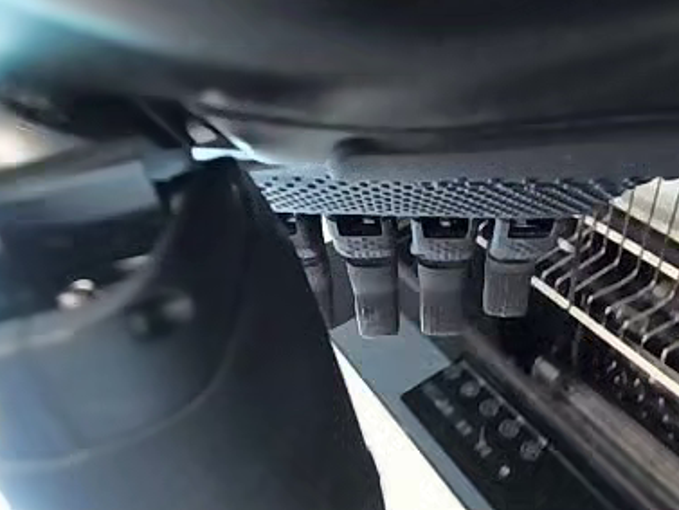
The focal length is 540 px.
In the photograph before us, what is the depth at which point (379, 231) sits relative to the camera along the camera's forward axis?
0.525 feet

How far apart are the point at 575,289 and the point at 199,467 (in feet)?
1.58

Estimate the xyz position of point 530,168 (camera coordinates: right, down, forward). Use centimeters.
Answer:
(2.3, -1.1, 6.4)

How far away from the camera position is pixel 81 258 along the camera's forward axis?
60 mm

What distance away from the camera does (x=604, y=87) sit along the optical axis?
5.2 cm

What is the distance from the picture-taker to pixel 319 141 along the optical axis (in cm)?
6.2

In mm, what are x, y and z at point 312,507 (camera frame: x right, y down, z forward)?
(-3, 31, 68)

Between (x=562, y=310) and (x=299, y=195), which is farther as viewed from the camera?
(x=562, y=310)

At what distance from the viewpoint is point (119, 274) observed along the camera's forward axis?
2.26 inches

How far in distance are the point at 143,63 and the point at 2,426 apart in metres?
0.04

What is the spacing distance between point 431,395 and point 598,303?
0.18 meters

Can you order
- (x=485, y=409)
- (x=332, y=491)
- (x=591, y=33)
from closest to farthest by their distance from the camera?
(x=591, y=33) → (x=332, y=491) → (x=485, y=409)

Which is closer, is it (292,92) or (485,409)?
(292,92)

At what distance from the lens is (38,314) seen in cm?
5.4

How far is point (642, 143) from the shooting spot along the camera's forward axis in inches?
2.29

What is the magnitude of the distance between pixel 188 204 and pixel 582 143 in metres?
0.04

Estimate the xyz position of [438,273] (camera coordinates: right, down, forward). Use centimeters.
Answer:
(3.2, 0.6, 17.3)

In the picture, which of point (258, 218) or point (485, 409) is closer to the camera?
point (258, 218)

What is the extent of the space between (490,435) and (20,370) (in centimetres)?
41.0

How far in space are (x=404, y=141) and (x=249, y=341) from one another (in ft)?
0.09

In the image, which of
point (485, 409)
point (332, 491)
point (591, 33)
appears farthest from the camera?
point (485, 409)

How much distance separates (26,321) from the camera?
0.174 ft

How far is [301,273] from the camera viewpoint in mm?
72
